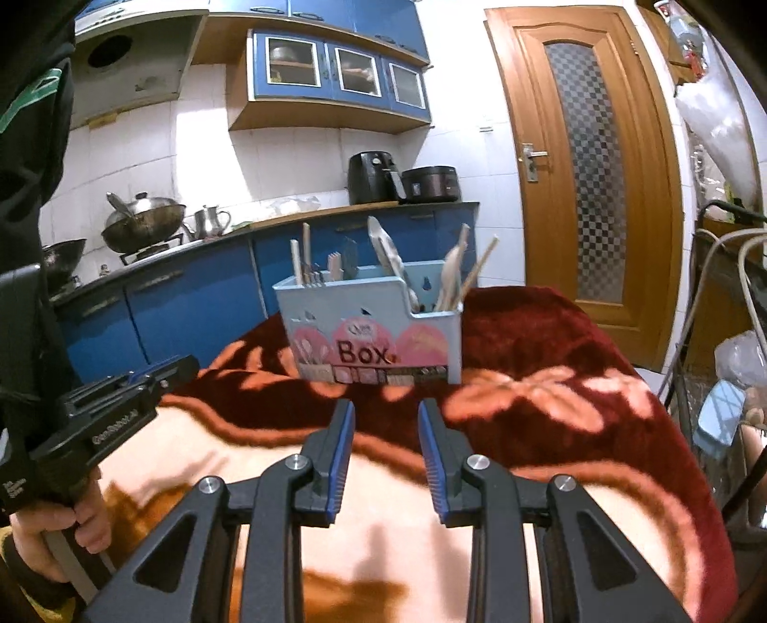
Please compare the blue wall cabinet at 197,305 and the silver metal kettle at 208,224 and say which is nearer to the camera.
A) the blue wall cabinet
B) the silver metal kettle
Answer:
A)
